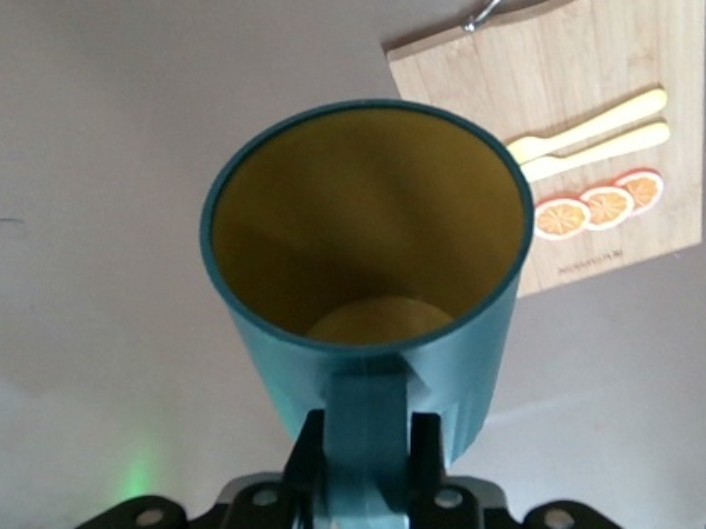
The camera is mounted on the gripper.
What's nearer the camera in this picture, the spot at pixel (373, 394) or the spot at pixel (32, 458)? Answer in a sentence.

Pretty sure it's the spot at pixel (373, 394).

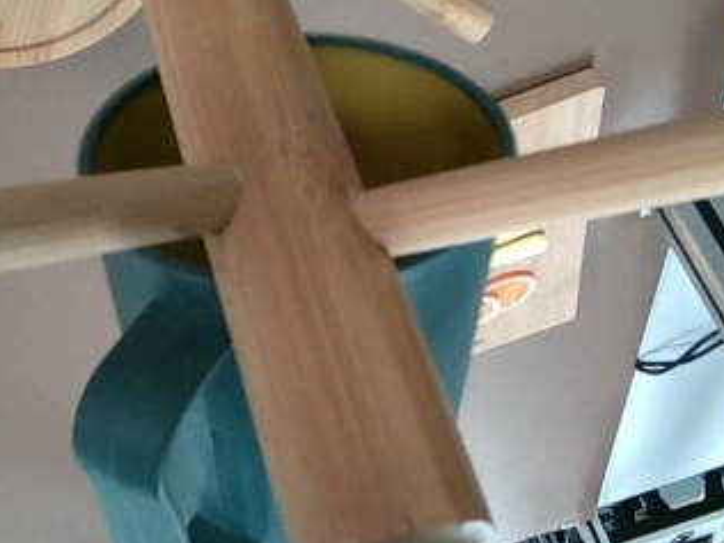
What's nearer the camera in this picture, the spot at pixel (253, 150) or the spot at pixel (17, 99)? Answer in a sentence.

Pretty sure it's the spot at pixel (253, 150).

